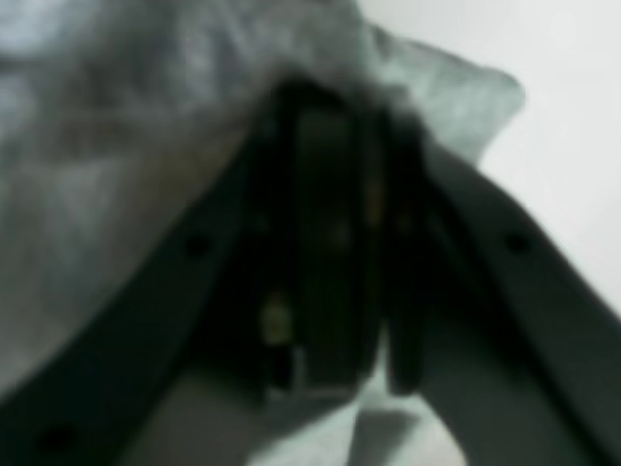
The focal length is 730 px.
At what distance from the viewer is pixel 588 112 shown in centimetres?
51.2

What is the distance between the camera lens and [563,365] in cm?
6.4

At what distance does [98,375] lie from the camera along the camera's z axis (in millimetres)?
68

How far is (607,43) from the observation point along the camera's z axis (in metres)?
0.474

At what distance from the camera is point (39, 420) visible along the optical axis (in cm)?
6.4

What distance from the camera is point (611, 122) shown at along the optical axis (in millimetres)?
514
